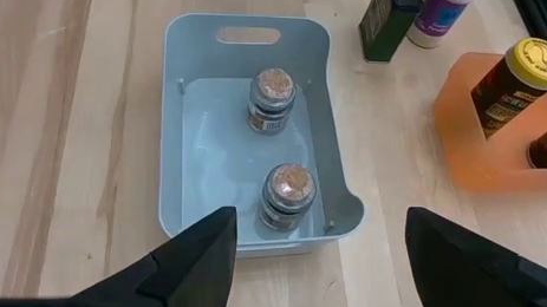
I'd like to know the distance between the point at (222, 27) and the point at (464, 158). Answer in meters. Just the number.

0.251

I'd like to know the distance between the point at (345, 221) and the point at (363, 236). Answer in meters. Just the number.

0.065

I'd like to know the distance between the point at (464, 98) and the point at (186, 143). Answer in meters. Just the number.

0.262

